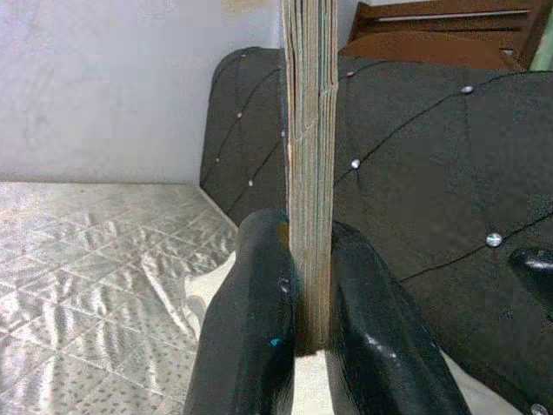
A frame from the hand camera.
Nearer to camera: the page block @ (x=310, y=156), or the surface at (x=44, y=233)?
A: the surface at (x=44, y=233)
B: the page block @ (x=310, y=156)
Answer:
B
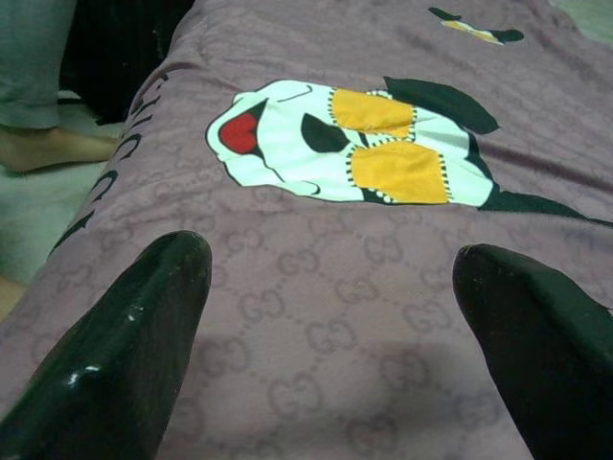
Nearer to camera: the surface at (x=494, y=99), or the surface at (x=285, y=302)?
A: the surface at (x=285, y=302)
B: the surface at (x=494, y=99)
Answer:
A
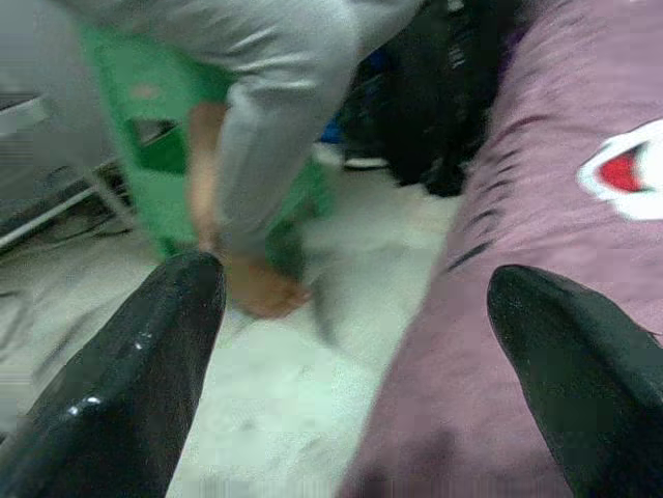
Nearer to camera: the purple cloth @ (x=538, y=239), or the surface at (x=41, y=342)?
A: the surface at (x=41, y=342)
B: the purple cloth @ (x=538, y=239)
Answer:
B
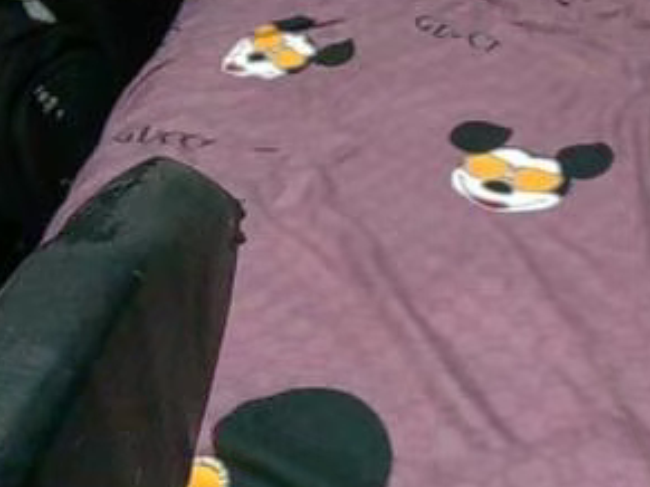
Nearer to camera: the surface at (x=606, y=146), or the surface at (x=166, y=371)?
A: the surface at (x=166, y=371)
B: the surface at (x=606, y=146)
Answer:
A
